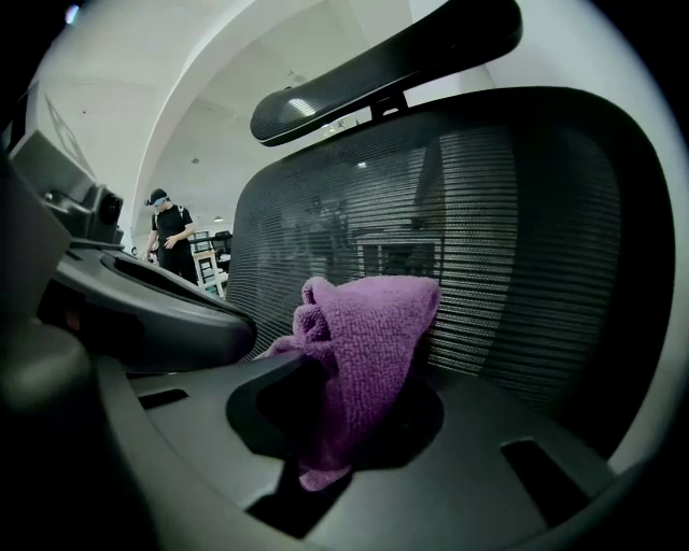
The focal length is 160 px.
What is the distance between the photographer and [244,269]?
21.8 cm

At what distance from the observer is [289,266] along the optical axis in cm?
16.8

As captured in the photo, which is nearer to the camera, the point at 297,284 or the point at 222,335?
the point at 222,335

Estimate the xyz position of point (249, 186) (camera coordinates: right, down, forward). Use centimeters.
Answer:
(-17.6, -16.4, 26.8)

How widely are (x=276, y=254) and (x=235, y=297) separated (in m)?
0.110

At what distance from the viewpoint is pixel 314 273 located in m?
0.149

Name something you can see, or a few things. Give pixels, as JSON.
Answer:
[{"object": "purple cloth", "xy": [366, 334]}]

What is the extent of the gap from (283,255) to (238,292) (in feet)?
0.360

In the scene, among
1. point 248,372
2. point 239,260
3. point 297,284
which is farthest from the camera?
point 239,260

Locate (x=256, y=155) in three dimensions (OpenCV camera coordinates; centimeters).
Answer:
(-212.9, -296.3, 333.9)

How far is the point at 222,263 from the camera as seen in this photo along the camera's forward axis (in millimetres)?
2496

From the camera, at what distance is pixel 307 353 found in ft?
0.268

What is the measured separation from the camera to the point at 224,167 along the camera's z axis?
3207mm

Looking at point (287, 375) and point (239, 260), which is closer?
point (287, 375)

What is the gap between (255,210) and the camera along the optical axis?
234 millimetres

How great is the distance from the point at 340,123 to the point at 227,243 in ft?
10.312

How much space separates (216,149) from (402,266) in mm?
4655

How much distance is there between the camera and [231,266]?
247mm
